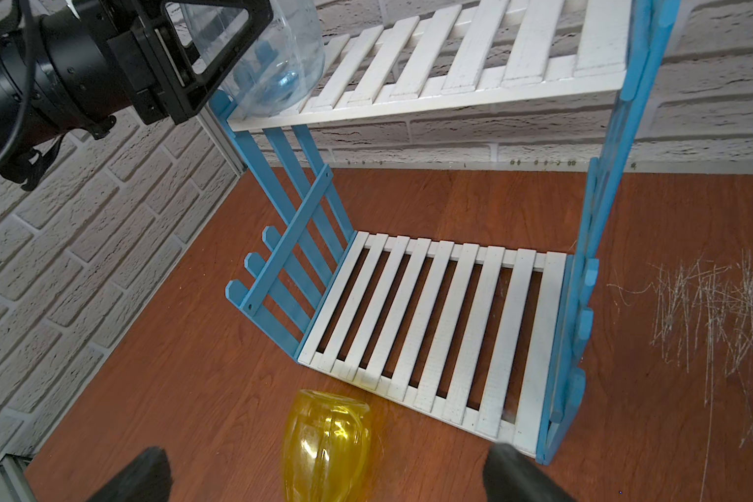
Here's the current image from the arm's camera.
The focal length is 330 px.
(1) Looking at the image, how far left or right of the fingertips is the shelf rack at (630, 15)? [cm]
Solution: right 14.6
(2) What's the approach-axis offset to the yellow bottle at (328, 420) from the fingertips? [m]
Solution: 0.163
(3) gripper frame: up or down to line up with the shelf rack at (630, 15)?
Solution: up
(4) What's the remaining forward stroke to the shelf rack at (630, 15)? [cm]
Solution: 13.7
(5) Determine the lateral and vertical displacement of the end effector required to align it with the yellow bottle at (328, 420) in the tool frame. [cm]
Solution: left 0.3; down 16.7
